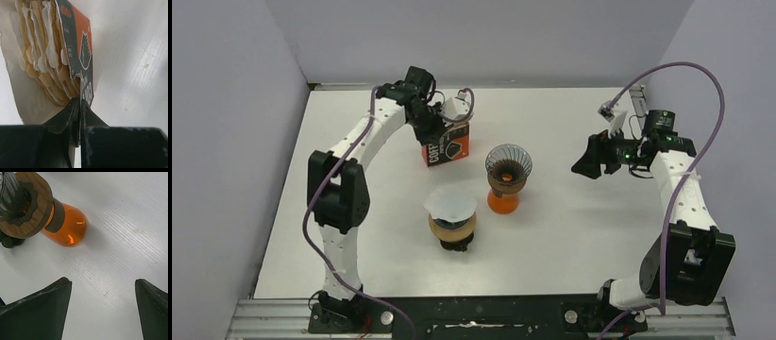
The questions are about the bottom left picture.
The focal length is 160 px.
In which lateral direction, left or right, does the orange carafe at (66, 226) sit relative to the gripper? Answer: left
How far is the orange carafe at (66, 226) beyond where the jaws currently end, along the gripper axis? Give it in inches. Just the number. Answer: 6.1
